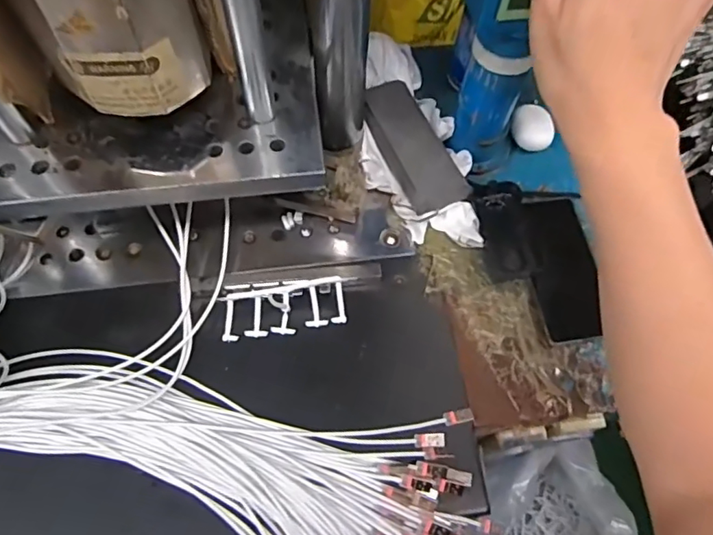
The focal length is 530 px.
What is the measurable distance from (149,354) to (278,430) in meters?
0.137

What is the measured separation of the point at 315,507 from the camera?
44.3 cm

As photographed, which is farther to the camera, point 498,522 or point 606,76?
point 498,522

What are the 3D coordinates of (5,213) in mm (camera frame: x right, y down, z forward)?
(-280, -41, 423)

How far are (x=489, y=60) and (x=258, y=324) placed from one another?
33.0 cm

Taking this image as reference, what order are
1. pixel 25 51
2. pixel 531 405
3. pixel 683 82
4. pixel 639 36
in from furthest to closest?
pixel 683 82 > pixel 531 405 > pixel 25 51 > pixel 639 36

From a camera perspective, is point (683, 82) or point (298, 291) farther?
point (683, 82)

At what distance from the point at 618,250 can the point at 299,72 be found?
29.2 centimetres

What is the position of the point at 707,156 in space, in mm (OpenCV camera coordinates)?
(460, -144, 711)

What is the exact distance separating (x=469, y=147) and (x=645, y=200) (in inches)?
11.10

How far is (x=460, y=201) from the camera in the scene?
573 millimetres

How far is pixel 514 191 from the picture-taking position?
57.2 cm

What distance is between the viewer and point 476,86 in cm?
52.3

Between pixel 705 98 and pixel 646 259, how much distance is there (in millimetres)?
515

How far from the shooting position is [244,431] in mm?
464

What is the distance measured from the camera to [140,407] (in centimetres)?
45.6

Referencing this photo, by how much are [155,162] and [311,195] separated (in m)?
0.173

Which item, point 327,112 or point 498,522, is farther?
point 498,522

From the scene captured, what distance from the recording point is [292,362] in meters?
0.517

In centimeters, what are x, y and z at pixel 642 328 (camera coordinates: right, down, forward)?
(18.2, 4.0, 33.9)

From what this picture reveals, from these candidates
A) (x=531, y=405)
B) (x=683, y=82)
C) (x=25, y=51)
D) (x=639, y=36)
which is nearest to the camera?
(x=639, y=36)

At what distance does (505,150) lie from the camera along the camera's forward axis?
0.614m

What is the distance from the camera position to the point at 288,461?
45.4cm
